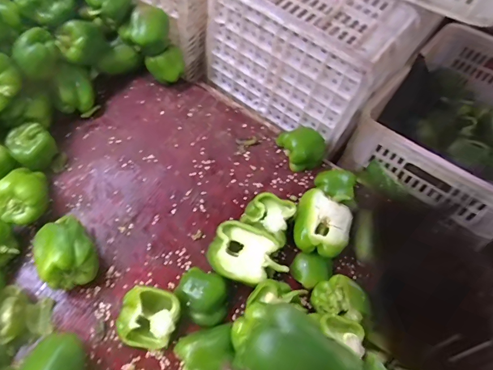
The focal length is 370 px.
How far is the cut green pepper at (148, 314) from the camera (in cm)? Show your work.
Endpoints: (158, 288), (138, 348)
Physical span ≈ 9.8 cm
Span in pixels = √((158 − 138)² + (348 − 288)²) = 63 px
Distance from the camera = focal length × physical span / span in pixels = 370 × 9.8 / 63 = 57.6 cm
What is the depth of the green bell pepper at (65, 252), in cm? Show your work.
Endpoints: (66, 215), (66, 291)
Physical span ≈ 12.4 cm
Span in pixels = 291 − 215 = 76 px
Distance from the camera = focal length × physical span / span in pixels = 370 × 12.4 / 76 = 60.4 cm
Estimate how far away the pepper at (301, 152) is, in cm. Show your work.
Endpoints: (293, 129), (314, 168)
Physical span ≈ 8.8 cm
Span in pixels = √((314 − 293)² + (168 − 129)²) = 44 px
Distance from the camera = focal length × physical span / span in pixels = 370 × 8.8 / 44 = 74.0 cm
